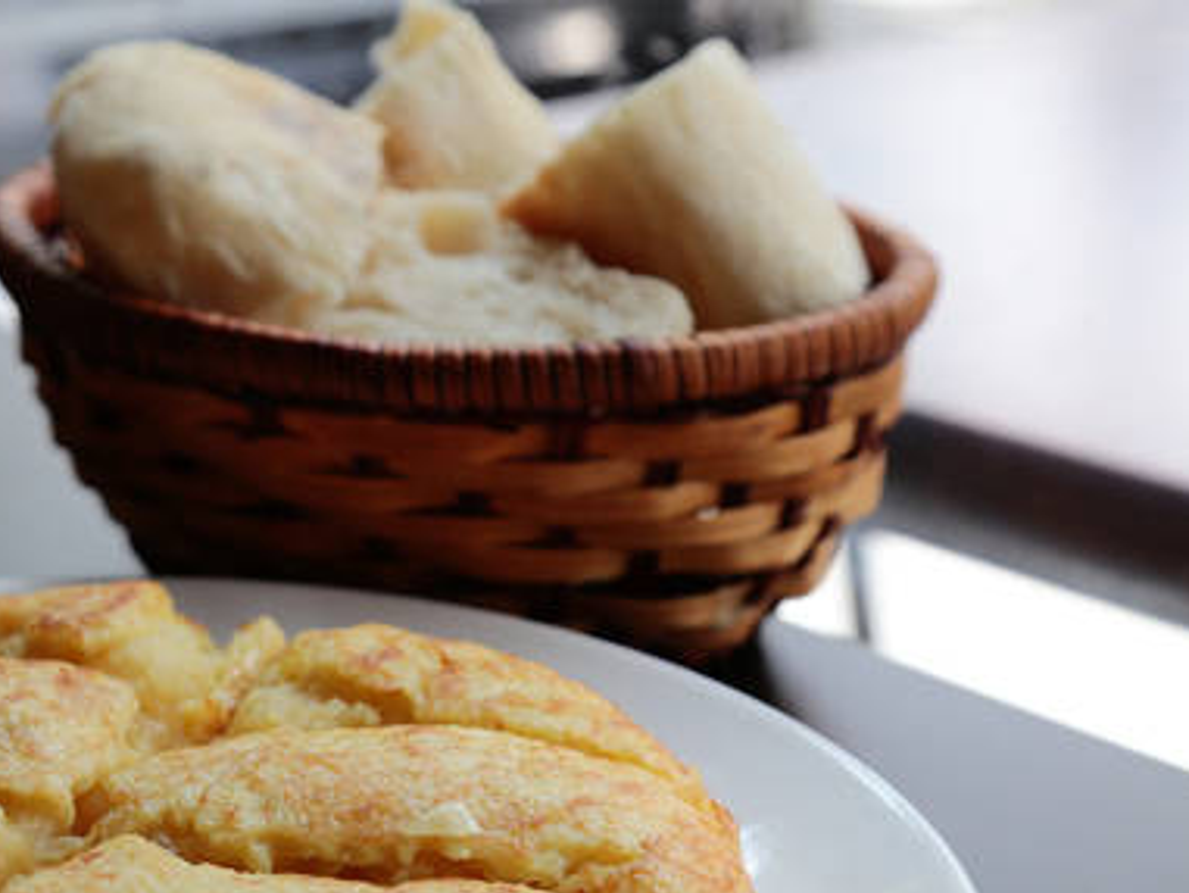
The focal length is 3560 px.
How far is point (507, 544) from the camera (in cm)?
72.8
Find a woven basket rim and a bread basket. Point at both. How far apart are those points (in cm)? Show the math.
Woven basket rim: pixel (444, 370), depth ≈ 70.0 cm
Bread basket: pixel (472, 448), depth ≈ 71.0 cm
Offset across the image ≈ 1.6 cm
Depth offset = 71.0 - 70.0 = 1.0 cm
Straight-line distance = √(offset across the image² + depth offset²) = √(1.6² + 1.0²) = 1.9 cm
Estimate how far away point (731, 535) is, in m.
0.73
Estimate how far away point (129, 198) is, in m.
0.74
